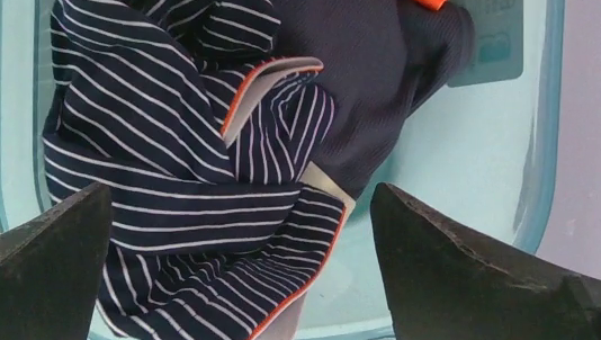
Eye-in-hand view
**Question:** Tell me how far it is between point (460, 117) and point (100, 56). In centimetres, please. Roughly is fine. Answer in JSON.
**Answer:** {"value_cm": 21}

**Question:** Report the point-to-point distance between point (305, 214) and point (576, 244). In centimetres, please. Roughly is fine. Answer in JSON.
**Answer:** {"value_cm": 25}

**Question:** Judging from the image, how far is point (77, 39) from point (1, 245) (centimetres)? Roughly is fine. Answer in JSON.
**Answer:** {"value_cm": 9}

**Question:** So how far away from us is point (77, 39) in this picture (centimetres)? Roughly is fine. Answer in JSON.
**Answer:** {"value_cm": 16}

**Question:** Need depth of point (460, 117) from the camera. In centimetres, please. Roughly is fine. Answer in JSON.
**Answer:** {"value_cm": 29}

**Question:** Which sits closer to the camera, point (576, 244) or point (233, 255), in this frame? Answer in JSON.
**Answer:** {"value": "point (233, 255)"}

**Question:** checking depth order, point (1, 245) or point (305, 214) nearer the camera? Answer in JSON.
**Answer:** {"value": "point (1, 245)"}

